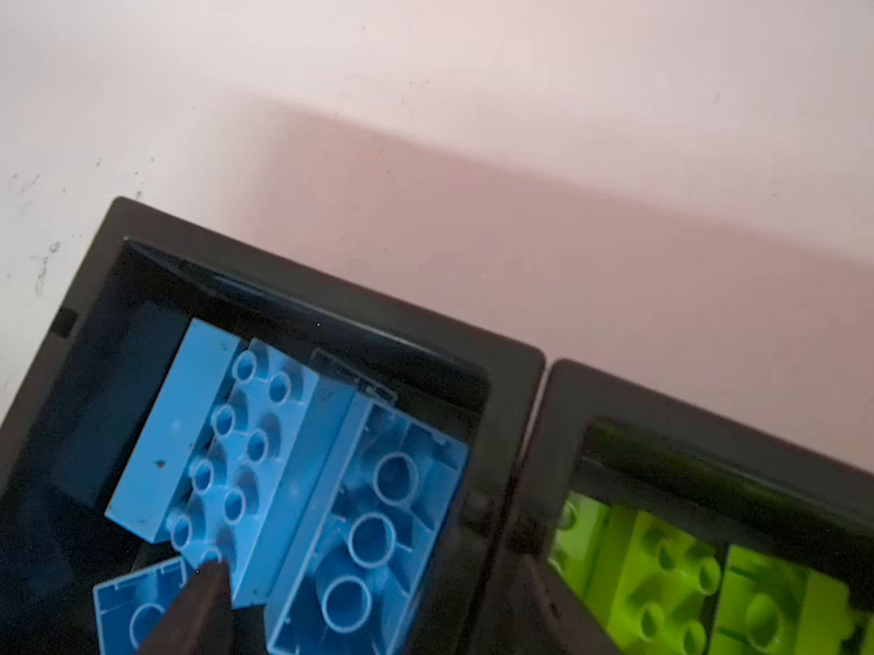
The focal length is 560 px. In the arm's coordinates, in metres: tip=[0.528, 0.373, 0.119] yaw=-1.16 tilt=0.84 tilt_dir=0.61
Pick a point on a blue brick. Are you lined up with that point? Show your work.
Blue brick: at (338, 615)
Where the gripper would land, going straight down: (406, 558)
Gap right in the picture ≈ -0.018 m
Gap up in the picture ≈ -0.013 m
Picture right, in the arm's axes = (cos(yaw), sin(yaw)) = (cos(-1.16), sin(-1.16)) = (0.399, -0.917)
Picture up, in the arm's axes = (-sin(yaw), cos(yaw)) = (0.917, 0.399)
Move = gap right * picture right + gap up * picture up = -0.018 * (0.399, -0.917) + (-0.013) * (0.917, 0.399) = (-0.019, 0.011) m
Goal = tip + move = (0.528, 0.373) + (-0.019, 0.011) = (0.509, 0.384) m
Length of the move = sqrt((-0.019)^2 + 0.011^2) = 0.022 m
Lined up (within 0.02 m)? 0.022 >= 0.02, so no
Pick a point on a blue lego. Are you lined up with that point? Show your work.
Blue lego: at (276, 418)
Where the gripper would land, going straight down: (406, 558)
Gap right in the picture ≈ -0.038 m
Gap up in the picture ≈ 0.034 m
Picture right, in the arm's axes = (cos(yaw), sin(yaw)) = (cos(-1.16), sin(-1.16)) = (0.399, -0.917)
Picture up, in the arm's axes = (-sin(yaw), cos(yaw)) = (0.917, 0.399)
Move = gap right * picture right + gap up * picture up = -0.038 * (0.399, -0.917) + 0.034 * (0.917, 0.399) = (0.016, 0.048) m
Goal = tip + move = (0.528, 0.373) + (0.016, 0.048) = (0.544, 0.421) m
Length of the move = sqrt(0.016^2 + 0.048^2) = 0.051 m
Lined up (within 0.02 m)? 0.051 >= 0.02, so no
